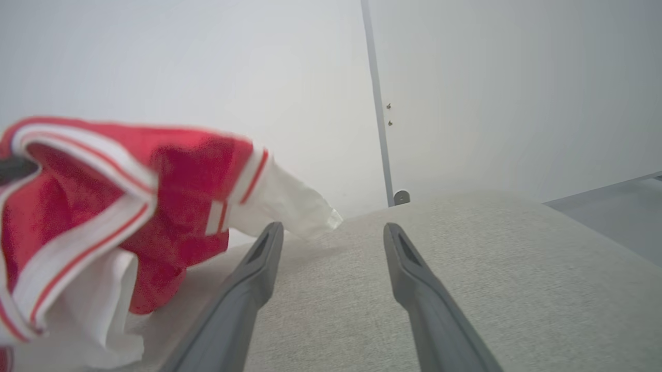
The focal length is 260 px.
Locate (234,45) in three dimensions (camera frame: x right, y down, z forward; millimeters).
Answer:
(-163, -239, 432)

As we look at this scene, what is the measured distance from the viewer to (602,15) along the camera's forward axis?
0.551m

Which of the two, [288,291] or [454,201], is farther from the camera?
[454,201]

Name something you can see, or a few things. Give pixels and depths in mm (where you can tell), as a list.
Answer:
- garment (118, 206)
- pale wall (206, 62): 435 mm

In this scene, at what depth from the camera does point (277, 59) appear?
0.451 meters

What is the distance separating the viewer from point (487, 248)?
27.3 cm

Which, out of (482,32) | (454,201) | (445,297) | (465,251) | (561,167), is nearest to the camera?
(445,297)

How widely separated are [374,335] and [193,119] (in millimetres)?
450

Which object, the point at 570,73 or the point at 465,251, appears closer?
the point at 465,251

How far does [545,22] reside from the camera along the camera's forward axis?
534mm

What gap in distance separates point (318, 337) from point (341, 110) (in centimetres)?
39.4

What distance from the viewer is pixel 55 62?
1.287 ft

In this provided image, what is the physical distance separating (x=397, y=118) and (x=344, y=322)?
1.448 ft

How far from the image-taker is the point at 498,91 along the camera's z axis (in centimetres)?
57.0

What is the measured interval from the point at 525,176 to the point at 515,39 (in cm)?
33.9

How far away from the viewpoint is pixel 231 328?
0.214ft

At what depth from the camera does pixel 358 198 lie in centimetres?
56.8

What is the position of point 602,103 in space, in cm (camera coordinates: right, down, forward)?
(70.1, -21.2, 62.6)
